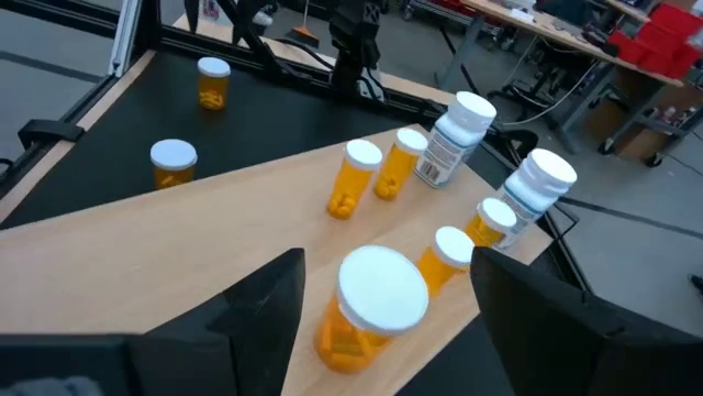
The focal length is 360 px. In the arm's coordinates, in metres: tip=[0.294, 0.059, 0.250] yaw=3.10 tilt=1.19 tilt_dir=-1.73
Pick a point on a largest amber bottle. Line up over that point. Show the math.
Largest amber bottle: pixel (371, 305)
Spot straight below the gripper: (312, 388)
Error right in the image: about 0.013 m
Error up in the image: about 0.016 m
Image right, in the arm's axes = (cos(yaw), sin(yaw)) = (cos(3.10), sin(3.10)) = (-0.999, 0.042)
Image up, in the arm's axes = (-sin(yaw), cos(yaw)) = (-0.042, -0.999)
Move = error right * image right + error up * image up = 0.013 * (-0.999, 0.042) + 0.016 * (-0.042, -0.999) = (-0.014, -0.015) m
Goal = tip + move = (0.294, 0.059) + (-0.014, -0.015) = (0.280, 0.044) m
Distance to move = sqrt((-0.014)^2 + (-0.015)^2) = 0.021 m
Lined up to begin with (within 0.02 m)? 0.021 >= 0.02, so no
